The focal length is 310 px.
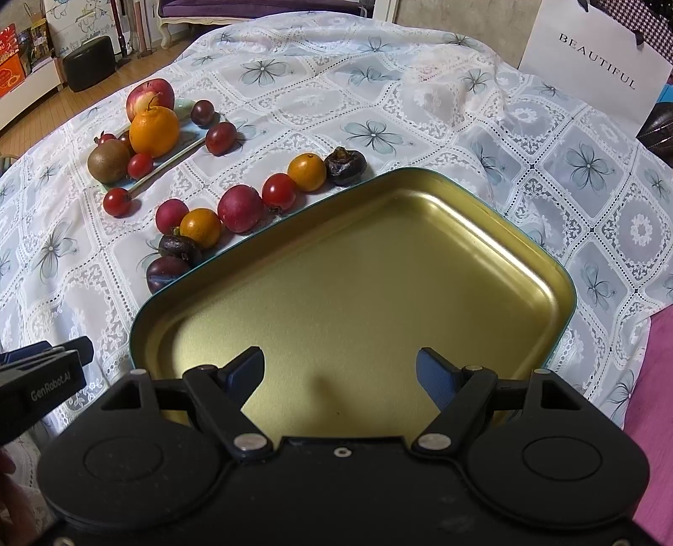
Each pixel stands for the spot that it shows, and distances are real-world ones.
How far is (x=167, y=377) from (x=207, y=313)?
0.059 meters

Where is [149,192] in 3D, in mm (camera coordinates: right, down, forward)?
(-225, -97, 300)

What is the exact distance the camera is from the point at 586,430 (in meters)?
0.048

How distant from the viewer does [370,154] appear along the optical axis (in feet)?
1.105

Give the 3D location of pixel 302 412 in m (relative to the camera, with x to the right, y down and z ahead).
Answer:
(-0.029, 0.090, 0.194)

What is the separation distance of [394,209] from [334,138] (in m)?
0.125

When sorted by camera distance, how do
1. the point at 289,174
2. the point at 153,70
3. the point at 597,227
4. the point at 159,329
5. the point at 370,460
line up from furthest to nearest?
the point at 153,70
the point at 597,227
the point at 289,174
the point at 159,329
the point at 370,460

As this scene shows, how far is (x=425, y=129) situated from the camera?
1.261 ft

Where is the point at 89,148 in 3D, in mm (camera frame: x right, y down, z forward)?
(-382, -193, 322)

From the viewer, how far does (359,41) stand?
528mm

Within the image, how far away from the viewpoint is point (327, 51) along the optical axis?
53.9 cm

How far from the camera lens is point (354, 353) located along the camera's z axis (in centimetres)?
22.1

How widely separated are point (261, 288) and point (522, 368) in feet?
0.728

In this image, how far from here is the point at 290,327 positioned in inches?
8.87

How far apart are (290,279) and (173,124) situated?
262mm

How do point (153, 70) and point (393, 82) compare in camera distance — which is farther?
point (153, 70)

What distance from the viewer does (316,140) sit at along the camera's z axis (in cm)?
33.3

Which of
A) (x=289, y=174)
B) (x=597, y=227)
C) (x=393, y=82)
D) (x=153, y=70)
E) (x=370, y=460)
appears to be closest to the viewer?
(x=370, y=460)

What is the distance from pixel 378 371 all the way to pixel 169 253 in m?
0.187

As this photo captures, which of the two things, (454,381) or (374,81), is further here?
(374,81)

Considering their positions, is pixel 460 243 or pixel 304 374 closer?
pixel 304 374

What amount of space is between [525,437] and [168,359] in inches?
8.78

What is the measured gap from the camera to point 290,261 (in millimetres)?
254
